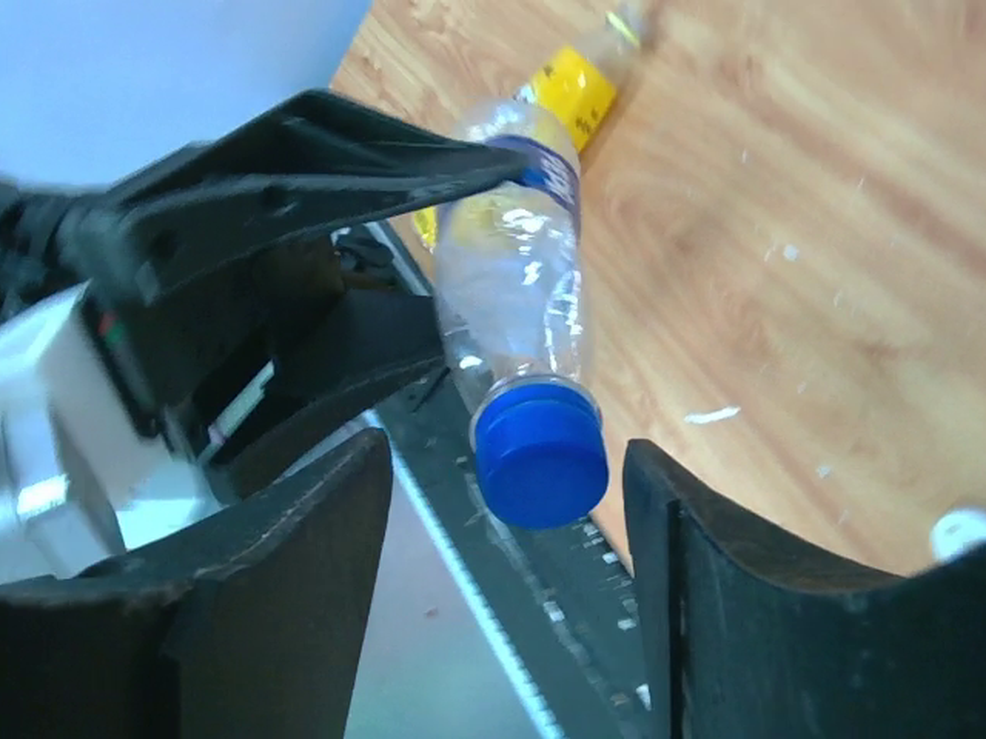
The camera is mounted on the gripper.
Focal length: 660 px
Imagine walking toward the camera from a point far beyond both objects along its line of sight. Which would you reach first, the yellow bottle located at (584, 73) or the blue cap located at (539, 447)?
The yellow bottle.
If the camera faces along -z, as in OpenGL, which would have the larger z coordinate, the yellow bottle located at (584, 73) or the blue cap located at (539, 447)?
The blue cap.
